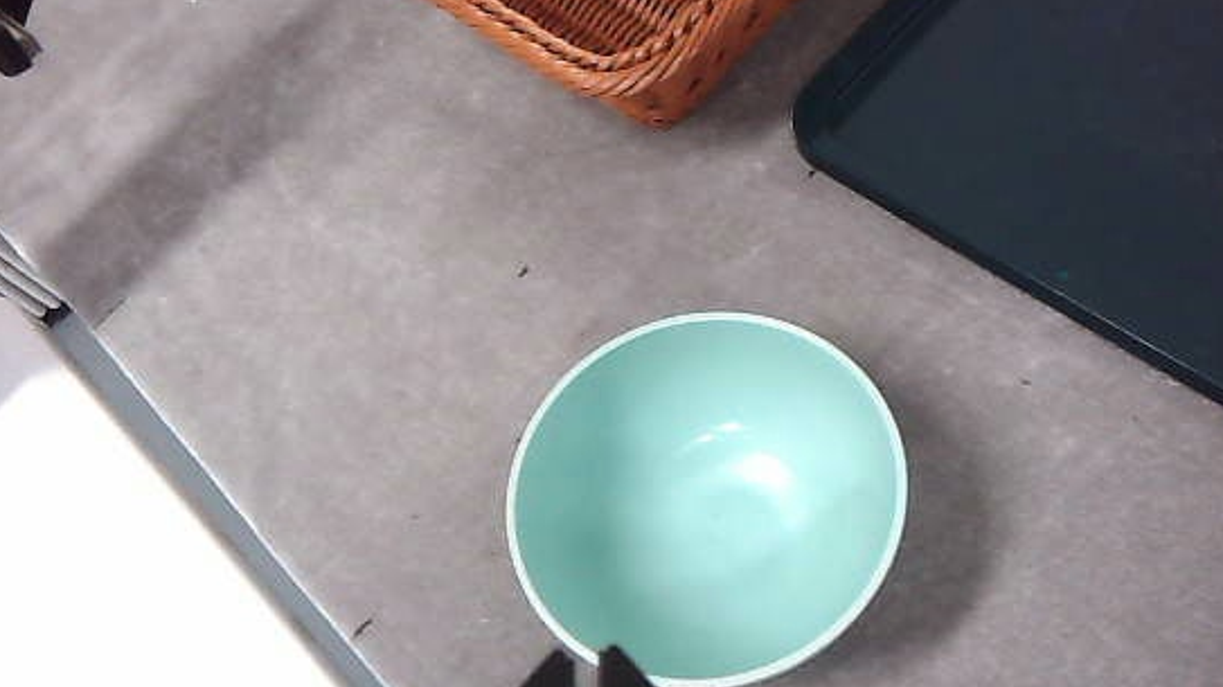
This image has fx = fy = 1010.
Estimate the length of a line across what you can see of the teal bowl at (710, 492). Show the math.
Actual size ≈ 12.3 cm
Opposite edges: (507, 502), (906, 502)
Size in pixels = 906 - 507 = 399 px
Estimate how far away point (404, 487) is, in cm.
39.8
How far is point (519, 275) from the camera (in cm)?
42.3
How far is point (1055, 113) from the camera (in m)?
0.374
